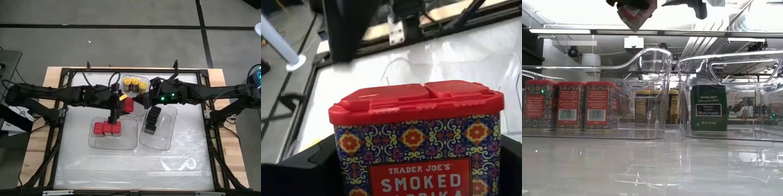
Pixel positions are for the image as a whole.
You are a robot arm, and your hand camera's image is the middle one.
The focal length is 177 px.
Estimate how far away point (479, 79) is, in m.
0.43
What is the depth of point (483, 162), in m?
0.06
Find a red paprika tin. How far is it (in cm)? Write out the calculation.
Position in the image: (417, 135)
Endpoints: (336, 138), (500, 138)
Span in pixels = 500 - 336 = 164 px
Real span ≈ 5.8 cm
Distance = focal length × real span / span in pixels = 177 × 5.8 / 164 = 6.3 cm
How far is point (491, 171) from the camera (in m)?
0.06
